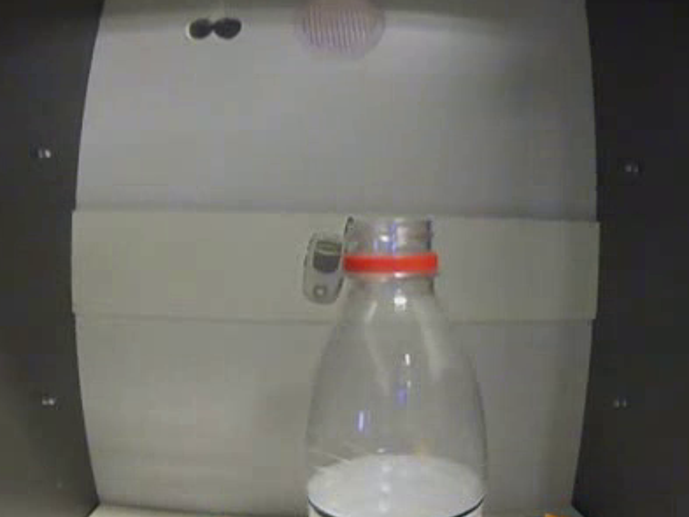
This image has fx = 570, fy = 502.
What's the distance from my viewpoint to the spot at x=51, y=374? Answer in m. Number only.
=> 0.317
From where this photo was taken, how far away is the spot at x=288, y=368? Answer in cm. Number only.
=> 36.1
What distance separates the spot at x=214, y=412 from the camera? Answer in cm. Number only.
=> 36.1
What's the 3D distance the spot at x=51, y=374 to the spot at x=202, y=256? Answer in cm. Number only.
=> 13.3
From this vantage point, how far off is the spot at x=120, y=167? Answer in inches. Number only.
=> 13.9
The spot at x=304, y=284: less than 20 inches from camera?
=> yep
